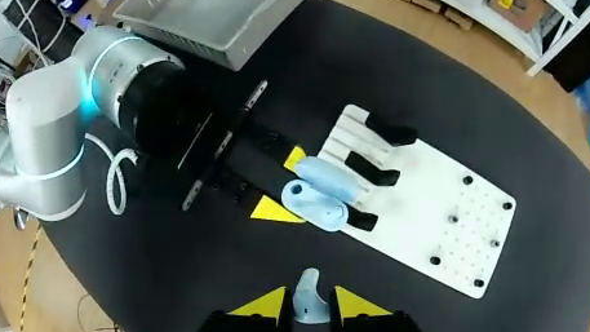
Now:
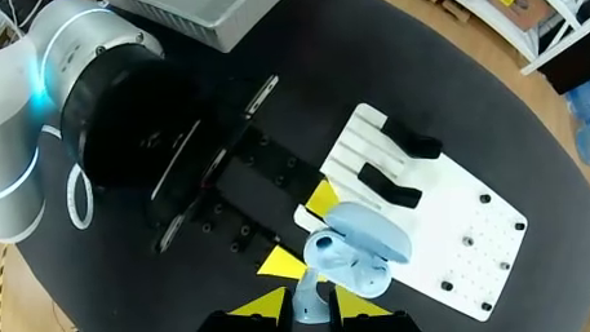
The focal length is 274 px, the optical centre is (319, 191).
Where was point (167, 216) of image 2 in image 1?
[188, 183]
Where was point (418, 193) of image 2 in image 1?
[397, 172]
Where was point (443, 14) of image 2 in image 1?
[446, 24]
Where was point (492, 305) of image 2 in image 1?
[485, 282]
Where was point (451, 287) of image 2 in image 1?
[439, 262]
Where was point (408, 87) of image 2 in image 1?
[391, 88]
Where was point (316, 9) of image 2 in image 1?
[310, 29]
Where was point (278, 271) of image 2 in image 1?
[270, 217]
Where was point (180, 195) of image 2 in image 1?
[198, 163]
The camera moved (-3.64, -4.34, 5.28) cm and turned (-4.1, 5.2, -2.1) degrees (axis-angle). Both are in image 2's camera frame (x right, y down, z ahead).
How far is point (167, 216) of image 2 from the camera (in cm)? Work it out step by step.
Match in image 1: (188, 183)
Lens distortion: too large to triangulate
Depth ≈ 14.1 cm
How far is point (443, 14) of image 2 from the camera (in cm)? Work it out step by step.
Match in image 1: (446, 24)
Lens distortion: too large to triangulate
Depth ≈ 123.3 cm
